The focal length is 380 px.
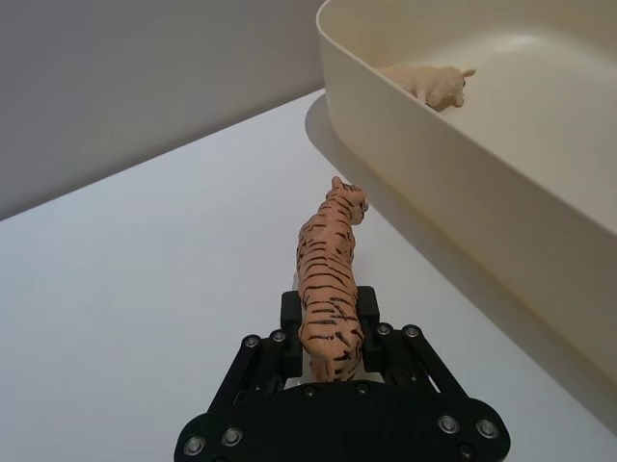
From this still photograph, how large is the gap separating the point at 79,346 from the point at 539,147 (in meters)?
0.29

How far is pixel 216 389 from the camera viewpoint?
0.17 metres

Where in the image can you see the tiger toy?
(331, 283)

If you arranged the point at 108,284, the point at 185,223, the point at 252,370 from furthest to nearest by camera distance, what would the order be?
the point at 185,223
the point at 108,284
the point at 252,370

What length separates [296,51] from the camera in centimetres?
28.0

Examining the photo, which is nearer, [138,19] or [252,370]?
[252,370]

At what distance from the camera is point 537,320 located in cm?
19.0

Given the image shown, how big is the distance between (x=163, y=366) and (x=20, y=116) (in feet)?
0.51

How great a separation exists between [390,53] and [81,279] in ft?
0.83

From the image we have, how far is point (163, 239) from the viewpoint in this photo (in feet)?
0.71

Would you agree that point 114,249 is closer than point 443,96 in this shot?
Yes

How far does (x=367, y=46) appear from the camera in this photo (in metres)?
0.27

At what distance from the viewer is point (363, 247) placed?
220 millimetres

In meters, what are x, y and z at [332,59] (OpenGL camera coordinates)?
(0.012, 0.094, -0.214)

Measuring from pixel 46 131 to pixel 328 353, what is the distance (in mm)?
203

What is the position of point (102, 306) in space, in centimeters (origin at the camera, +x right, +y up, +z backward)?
(-10.5, -4.1, -19.0)

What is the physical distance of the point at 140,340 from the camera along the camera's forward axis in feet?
0.59

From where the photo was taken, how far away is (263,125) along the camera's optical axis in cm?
28.3
